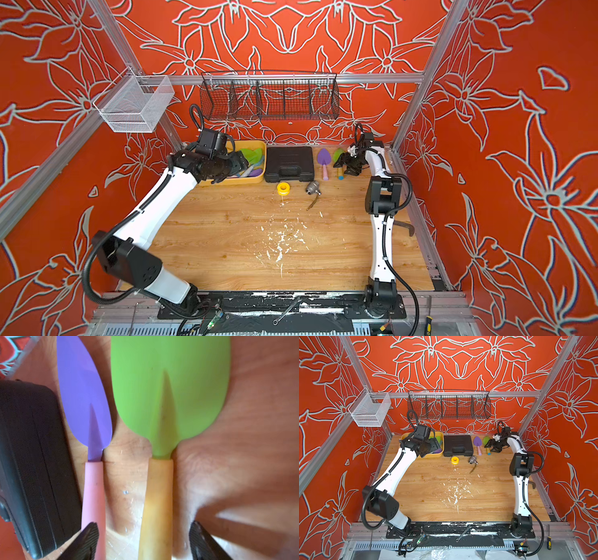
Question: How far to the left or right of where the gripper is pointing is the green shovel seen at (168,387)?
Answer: right 15 millimeters

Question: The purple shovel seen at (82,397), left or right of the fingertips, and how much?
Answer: left 62 millimeters

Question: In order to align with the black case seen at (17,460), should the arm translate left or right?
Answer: left

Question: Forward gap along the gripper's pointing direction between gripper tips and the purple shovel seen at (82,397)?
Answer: 78 millimeters

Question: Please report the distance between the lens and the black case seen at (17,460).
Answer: 140 millimeters

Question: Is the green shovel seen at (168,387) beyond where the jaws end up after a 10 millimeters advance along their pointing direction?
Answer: yes

